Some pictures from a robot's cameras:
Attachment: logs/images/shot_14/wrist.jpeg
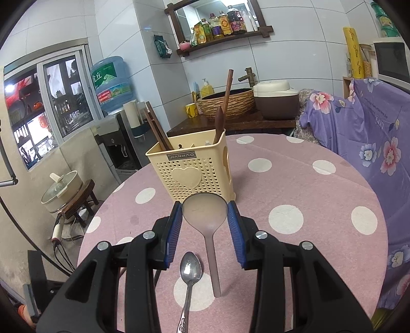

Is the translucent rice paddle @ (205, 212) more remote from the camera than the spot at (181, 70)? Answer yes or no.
No
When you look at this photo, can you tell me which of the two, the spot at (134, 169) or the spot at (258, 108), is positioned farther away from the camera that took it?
The spot at (134, 169)
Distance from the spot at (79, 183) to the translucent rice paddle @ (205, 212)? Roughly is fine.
0.84 meters
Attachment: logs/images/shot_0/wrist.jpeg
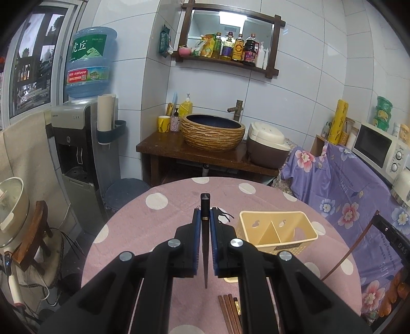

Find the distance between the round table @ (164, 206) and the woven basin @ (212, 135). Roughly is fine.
0.46 meters
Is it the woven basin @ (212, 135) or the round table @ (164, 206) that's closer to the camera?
The round table
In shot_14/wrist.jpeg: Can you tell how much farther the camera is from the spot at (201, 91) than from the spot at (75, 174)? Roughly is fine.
0.50 meters
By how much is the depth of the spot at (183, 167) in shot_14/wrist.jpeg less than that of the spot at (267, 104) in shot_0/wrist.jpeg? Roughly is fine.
0.78 meters
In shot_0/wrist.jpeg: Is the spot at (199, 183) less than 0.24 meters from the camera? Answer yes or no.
No
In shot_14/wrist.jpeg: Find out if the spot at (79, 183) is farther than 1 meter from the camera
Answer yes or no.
No
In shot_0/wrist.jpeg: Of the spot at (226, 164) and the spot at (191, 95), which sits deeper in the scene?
The spot at (191, 95)
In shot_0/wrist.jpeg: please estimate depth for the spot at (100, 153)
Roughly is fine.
0.70 meters
